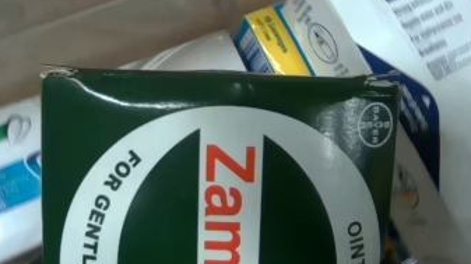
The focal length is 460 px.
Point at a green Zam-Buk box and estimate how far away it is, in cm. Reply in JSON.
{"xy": [215, 192], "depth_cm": 7.1}
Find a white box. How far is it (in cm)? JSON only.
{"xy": [443, 3], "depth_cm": 13.7}
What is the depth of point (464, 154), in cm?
12.8
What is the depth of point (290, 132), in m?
0.071
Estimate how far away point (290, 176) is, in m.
0.071
